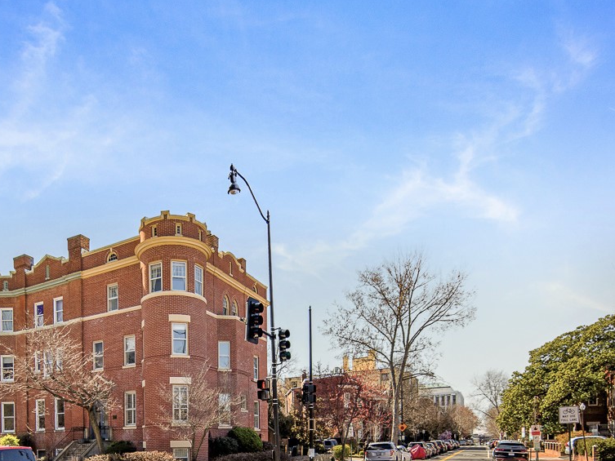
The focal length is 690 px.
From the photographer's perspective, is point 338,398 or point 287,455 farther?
point 338,398

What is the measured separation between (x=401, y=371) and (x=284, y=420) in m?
9.91

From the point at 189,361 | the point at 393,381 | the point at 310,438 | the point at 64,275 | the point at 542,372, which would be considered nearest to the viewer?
the point at 310,438

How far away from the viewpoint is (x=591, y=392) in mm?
60756

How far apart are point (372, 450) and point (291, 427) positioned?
16804mm

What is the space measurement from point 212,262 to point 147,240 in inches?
206

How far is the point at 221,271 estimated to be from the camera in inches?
1634

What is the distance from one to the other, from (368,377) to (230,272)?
33.6m

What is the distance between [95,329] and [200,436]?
9123mm

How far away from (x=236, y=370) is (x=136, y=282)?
7.91 m

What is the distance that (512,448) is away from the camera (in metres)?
40.7

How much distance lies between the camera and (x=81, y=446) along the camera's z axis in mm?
36515

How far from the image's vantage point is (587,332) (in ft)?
207

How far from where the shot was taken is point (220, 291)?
136ft

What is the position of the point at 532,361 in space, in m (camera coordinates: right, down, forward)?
(22.21, 12.93, 68.49)

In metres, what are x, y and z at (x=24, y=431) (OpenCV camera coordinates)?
(-16.96, 12.06, 41.81)

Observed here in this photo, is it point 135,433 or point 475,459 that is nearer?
point 135,433

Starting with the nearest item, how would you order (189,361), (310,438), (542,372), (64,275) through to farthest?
1. (310,438)
2. (189,361)
3. (64,275)
4. (542,372)

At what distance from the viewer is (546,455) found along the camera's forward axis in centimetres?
5889

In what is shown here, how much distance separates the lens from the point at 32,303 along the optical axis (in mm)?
42913

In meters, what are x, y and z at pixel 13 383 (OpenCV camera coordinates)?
(-17.23, 9.00, 40.82)

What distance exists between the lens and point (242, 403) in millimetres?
41291
